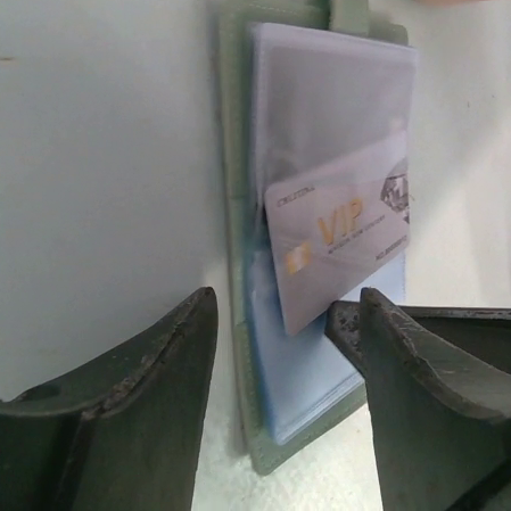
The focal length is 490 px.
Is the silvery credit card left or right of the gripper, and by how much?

Around 0.019 m to the right.

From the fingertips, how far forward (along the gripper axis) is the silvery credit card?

Around 0.042 m forward.

